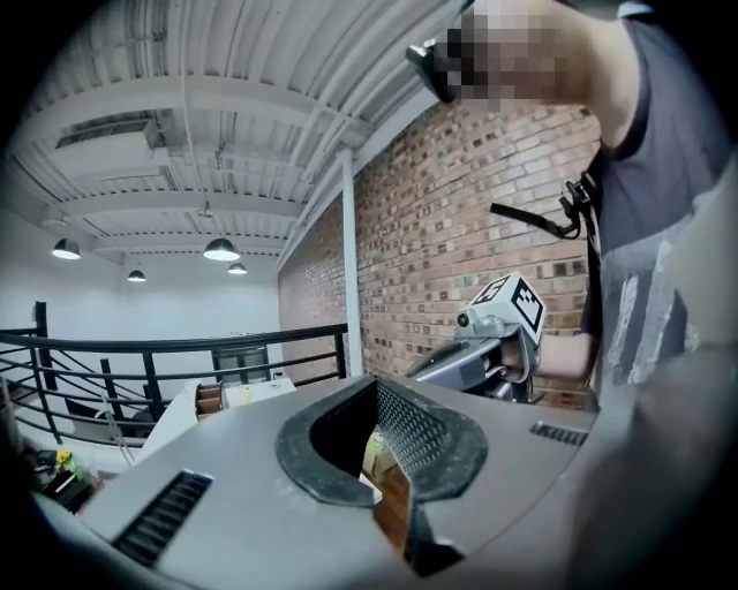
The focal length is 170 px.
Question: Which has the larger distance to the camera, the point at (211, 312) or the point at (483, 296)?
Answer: Probably the point at (211, 312).

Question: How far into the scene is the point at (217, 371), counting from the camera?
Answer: Around 0.86 meters.

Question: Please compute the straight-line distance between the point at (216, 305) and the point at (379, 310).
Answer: The distance is about 5.28 meters.

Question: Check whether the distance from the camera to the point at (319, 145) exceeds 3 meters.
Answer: Nope.

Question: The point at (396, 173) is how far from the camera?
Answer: The depth is 1.05 meters.

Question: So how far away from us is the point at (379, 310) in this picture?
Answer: Depth: 1.24 meters.

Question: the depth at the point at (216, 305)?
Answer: That's 4.02 meters.

